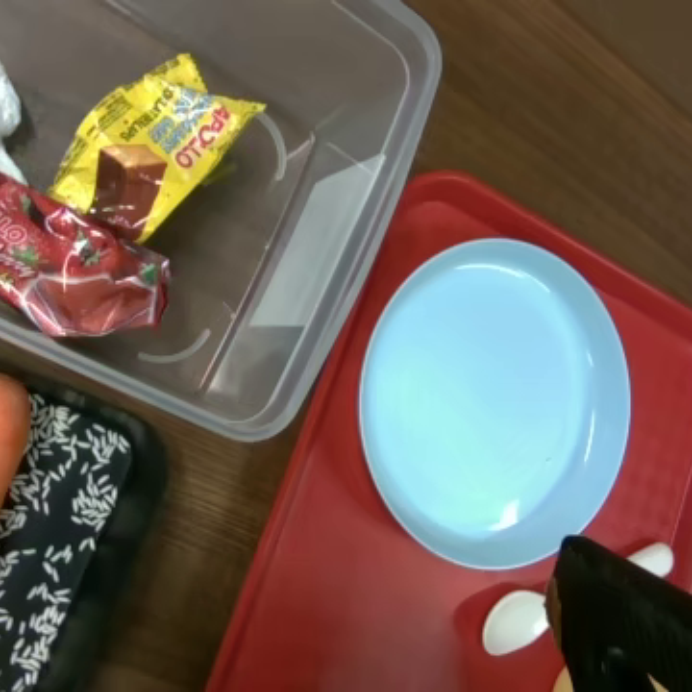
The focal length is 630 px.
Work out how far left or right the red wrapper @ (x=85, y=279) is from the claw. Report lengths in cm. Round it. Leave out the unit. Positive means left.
7

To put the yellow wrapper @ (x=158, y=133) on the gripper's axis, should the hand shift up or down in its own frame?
up

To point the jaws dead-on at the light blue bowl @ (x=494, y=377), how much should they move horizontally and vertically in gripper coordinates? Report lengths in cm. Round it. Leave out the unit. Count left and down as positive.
[-14, 11]

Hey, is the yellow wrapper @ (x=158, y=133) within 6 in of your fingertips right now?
no

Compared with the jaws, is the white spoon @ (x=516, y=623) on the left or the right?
right

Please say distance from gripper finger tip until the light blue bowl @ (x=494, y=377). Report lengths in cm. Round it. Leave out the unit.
31

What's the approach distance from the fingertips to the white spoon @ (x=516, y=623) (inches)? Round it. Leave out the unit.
7

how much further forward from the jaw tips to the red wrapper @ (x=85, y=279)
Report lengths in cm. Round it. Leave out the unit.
18

